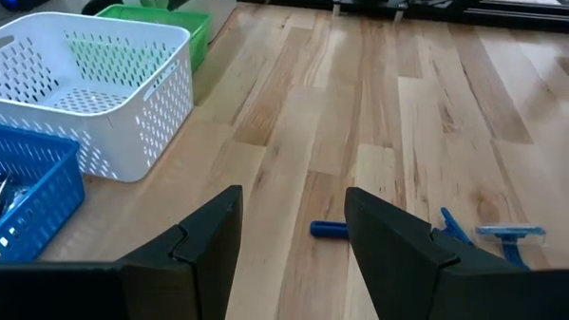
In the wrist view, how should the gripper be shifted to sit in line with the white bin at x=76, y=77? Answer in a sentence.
The offset is 24.7 cm to the left and 1.3 cm up.
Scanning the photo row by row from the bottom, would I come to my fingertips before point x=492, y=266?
No.
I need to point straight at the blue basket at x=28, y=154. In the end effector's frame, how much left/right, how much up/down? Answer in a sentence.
To line the gripper up with the blue basket at x=28, y=154 in its own frame, it should move 20.8 cm to the left and 3.3 cm down.
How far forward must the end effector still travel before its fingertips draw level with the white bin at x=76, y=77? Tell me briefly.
About 28.9 cm, forward only.
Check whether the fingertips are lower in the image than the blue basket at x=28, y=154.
Yes.
